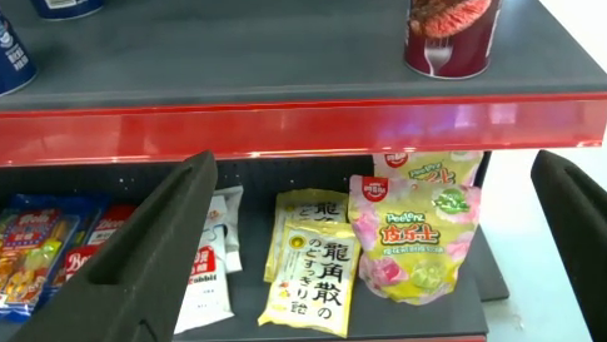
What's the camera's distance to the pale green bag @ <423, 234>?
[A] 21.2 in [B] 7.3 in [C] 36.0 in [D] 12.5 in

[A] 21.2 in

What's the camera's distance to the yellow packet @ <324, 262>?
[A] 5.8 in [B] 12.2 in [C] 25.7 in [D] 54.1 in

[C] 25.7 in

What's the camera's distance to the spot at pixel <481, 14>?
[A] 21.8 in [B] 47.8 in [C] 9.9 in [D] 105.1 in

[C] 9.9 in

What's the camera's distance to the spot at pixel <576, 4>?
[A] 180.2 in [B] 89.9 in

[B] 89.9 in

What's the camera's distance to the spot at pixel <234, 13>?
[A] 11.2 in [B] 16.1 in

[B] 16.1 in

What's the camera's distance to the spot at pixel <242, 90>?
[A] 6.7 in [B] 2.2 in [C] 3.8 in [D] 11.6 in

[D] 11.6 in

